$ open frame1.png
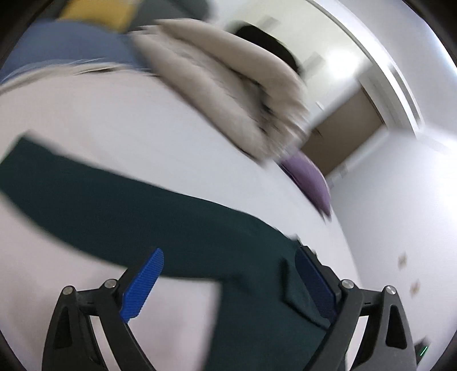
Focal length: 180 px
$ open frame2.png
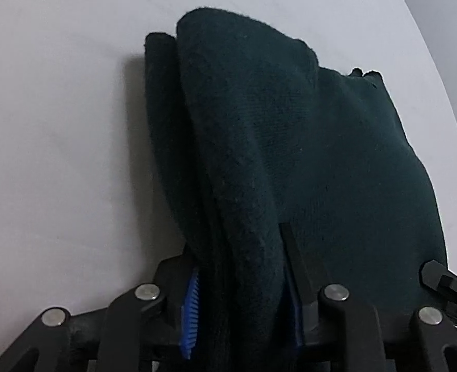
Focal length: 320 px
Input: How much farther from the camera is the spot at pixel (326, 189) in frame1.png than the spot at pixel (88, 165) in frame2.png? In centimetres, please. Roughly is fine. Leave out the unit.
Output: 73
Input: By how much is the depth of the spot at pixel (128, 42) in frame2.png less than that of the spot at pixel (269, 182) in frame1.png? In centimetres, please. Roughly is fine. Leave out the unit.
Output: 44
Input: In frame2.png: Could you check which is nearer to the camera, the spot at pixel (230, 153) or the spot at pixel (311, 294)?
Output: spot at pixel (311, 294)
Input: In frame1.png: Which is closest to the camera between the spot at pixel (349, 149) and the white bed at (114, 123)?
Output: white bed at (114, 123)
